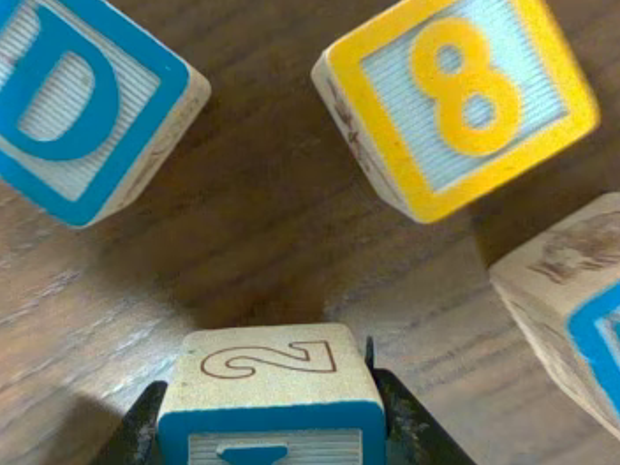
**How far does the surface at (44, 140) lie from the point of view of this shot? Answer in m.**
roughly 0.080 m

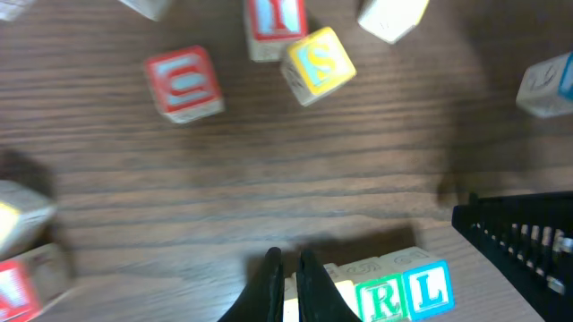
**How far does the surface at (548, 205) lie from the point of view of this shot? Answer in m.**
roughly 0.136 m

